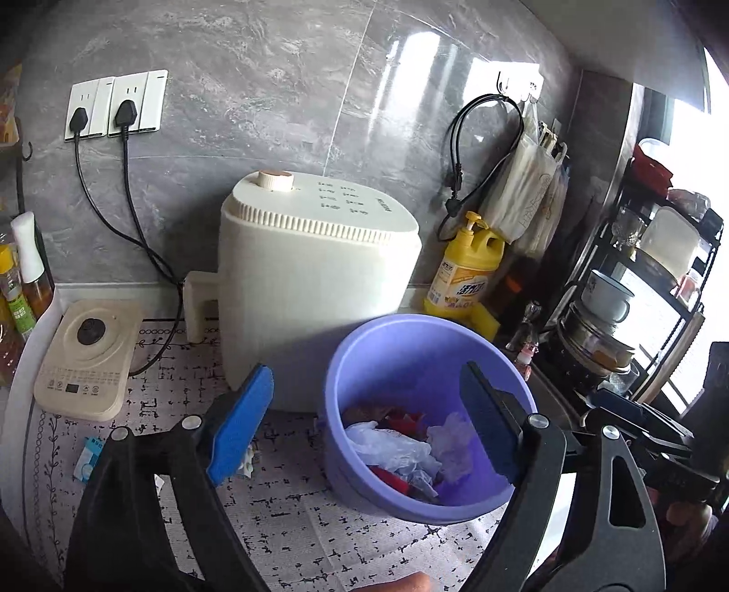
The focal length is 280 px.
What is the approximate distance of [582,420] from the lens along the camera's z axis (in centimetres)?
36.1

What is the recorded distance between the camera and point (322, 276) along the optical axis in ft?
0.739

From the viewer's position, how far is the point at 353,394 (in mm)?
298

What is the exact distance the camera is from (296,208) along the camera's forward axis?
22.0 centimetres

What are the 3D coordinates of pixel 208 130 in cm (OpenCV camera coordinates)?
(-21.2, -22.1, 29.4)

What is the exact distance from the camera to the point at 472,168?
19.26 inches

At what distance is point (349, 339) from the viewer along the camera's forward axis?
0.752ft

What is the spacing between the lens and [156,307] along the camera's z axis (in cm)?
38.5

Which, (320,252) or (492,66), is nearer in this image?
(320,252)

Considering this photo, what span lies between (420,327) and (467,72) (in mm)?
459

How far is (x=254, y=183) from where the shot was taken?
0.854 feet

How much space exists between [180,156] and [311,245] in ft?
0.916

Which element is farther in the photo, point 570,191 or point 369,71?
point 570,191

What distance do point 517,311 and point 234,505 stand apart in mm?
693

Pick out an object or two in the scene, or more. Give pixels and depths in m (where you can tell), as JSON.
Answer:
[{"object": "cream appliance", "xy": [319, 281], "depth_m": 0.227}, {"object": "purple bucket", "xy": [400, 336], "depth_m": 0.275}, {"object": "small blue-and-white packet", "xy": [86, 458]}]

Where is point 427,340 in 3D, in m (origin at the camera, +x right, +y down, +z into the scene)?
(0.067, 0.050, 0.286)

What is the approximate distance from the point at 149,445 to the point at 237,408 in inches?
1.35

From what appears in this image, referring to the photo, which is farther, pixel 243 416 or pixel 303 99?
pixel 303 99
